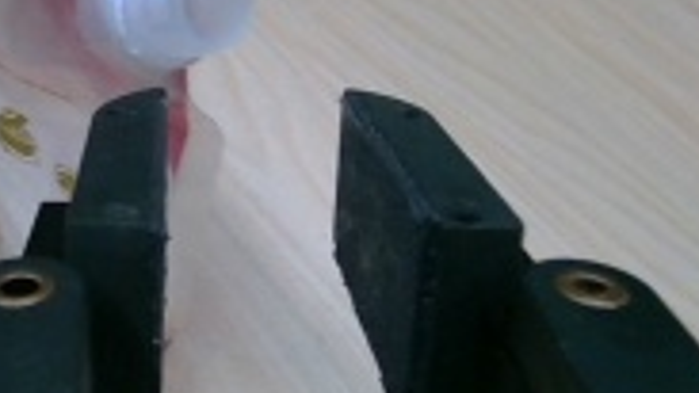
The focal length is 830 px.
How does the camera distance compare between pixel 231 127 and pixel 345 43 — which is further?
pixel 345 43

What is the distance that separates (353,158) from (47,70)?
108 millimetres

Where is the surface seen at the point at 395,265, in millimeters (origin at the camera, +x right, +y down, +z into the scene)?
(4, 7, 86)

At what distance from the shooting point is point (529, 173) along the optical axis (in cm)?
37.7

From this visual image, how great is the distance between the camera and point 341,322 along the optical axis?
1.060 ft

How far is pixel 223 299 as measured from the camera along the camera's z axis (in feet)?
1.048

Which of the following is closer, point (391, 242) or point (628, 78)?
point (391, 242)

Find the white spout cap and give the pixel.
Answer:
(177,5)

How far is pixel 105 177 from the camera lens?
0.079 meters

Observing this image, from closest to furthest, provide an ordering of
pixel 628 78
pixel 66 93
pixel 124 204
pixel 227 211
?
pixel 124 204, pixel 66 93, pixel 227 211, pixel 628 78

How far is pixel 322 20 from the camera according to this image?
410 millimetres

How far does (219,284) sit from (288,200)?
4.8 cm

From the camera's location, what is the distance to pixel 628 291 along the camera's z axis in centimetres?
7.7

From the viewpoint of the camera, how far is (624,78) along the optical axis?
0.419 meters

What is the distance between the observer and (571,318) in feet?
0.235

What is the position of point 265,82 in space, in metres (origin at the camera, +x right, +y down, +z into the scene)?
(-0.039, -0.053, 0.383)

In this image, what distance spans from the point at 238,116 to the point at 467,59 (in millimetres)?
117

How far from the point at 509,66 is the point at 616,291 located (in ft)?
1.136
